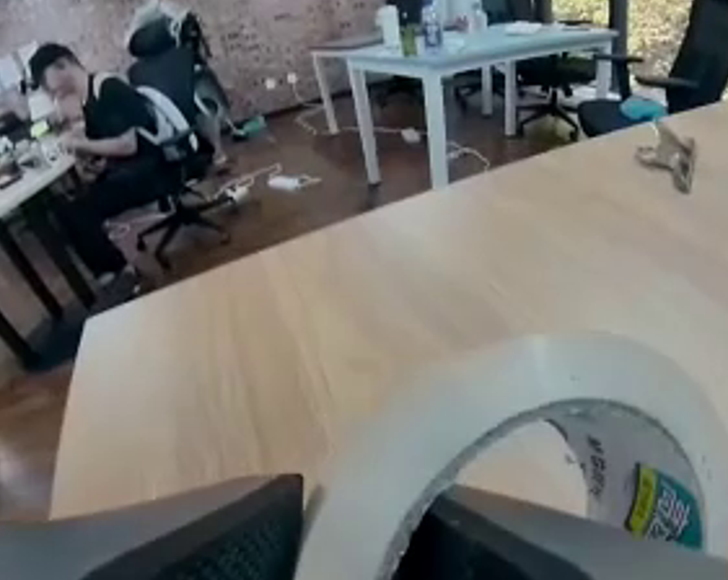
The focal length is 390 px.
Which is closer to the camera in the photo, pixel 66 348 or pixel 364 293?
pixel 364 293

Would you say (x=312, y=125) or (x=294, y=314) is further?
(x=312, y=125)

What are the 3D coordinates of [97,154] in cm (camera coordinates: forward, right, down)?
(144.8, -115.6, -59.5)

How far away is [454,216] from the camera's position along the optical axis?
0.413m

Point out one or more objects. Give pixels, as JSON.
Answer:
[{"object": "tape", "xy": [553, 381]}]

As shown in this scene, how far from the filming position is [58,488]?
21.7 cm

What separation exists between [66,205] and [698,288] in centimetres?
206.8

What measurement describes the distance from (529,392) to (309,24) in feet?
14.797

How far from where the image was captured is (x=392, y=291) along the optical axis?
0.333m

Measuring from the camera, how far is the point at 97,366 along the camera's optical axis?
1.019ft

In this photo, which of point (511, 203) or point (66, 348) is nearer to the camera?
point (511, 203)

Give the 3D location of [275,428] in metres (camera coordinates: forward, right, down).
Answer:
(0.243, -0.057, 0.090)

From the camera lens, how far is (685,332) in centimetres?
24.4

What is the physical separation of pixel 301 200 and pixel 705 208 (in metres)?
2.034

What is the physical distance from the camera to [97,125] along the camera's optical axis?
4.833 ft

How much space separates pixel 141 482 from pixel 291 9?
441.7 centimetres

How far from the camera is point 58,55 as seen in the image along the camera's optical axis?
1.259 meters

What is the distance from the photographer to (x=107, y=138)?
149.9 cm
